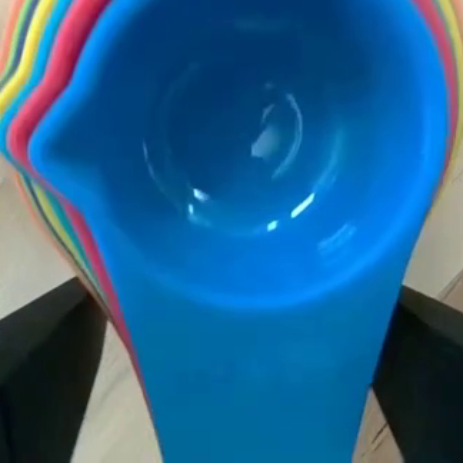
> whats the distance to the stacked handles at (x=260, y=376) from the gripper fingers
My estimate: 32 mm.
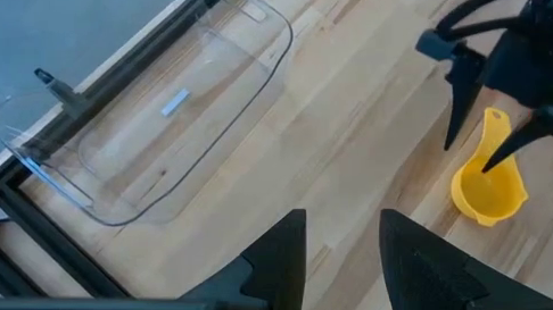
> whats the distance to the handle at (x=495, y=127) from the gripper fingers
My estimate: 381 mm.
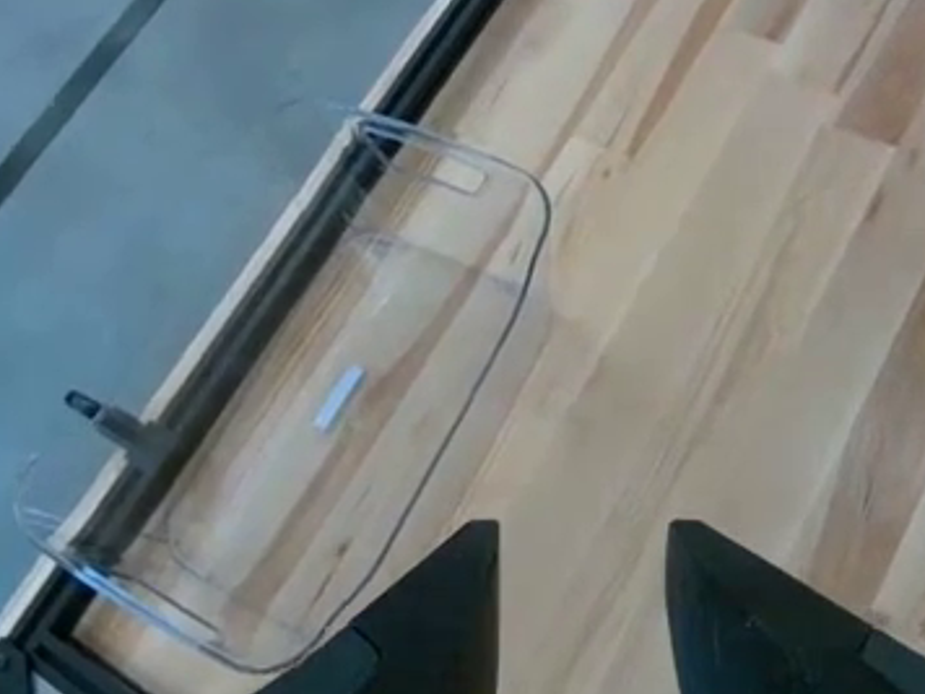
> whats the distance to the empty basket at (x=318, y=409) from the gripper fingers
My estimate: 397 mm.
